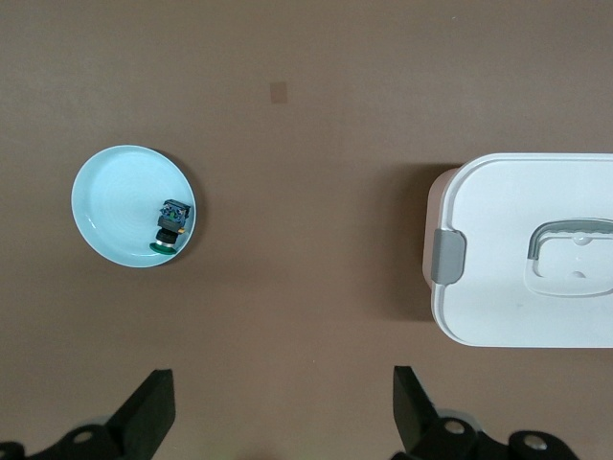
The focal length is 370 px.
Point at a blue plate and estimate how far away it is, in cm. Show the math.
Position in the image: (122, 187)
Edges: (134, 146), (134, 266)
Apparent span = 266 - 146 = 120 px
Real span ≈ 18.4 cm
Depth = focal length * real span / apparent span = 370 * 18.4 / 120 = 56.7 cm
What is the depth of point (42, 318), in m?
0.61
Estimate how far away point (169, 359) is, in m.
0.63
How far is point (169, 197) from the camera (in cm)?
56.8
